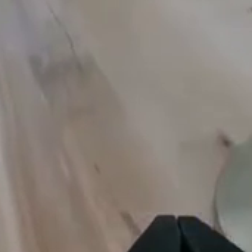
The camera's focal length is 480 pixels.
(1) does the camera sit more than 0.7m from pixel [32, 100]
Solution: no
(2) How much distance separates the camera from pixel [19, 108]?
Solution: Somewhere near 30.5cm.
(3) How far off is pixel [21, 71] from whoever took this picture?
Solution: Roughly 33.5cm.
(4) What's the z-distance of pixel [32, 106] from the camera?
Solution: Roughly 30.5cm from the viewpoint.
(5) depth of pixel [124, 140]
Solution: Looks like 27.2cm.
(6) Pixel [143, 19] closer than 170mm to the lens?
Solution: no
